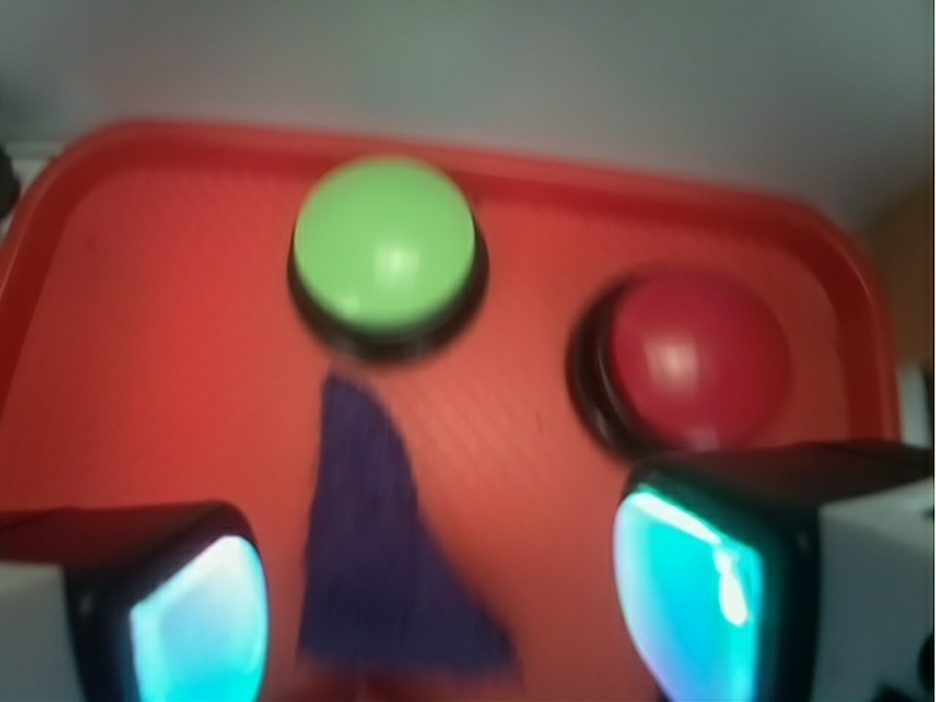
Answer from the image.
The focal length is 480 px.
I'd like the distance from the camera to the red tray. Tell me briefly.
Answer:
The red tray sits 20.4 cm from the camera.
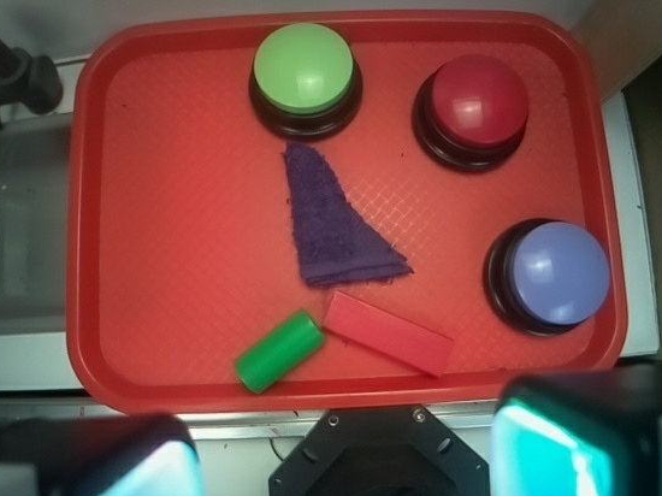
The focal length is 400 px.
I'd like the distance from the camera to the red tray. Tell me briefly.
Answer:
The red tray sits 29.3 cm from the camera.
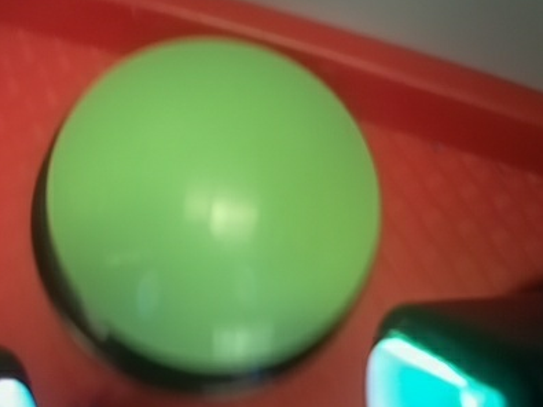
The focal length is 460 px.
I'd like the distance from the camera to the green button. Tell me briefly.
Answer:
The green button sits 9.0 cm from the camera.
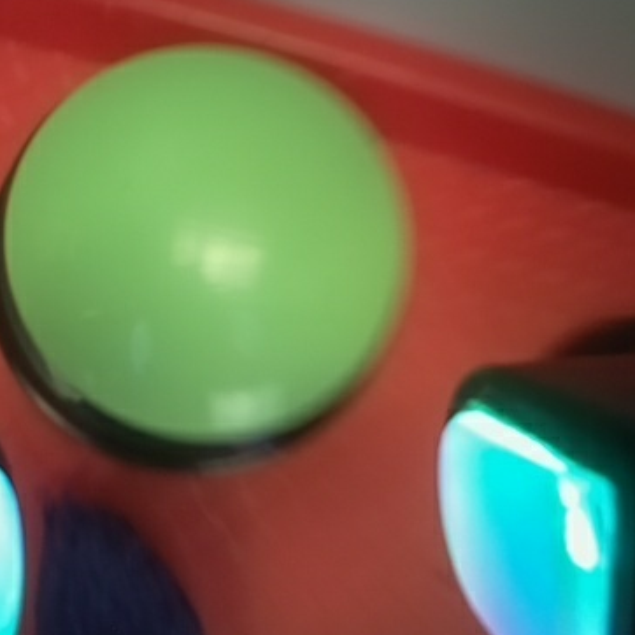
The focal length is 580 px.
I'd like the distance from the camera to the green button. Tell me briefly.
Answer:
The green button sits 9.7 cm from the camera.
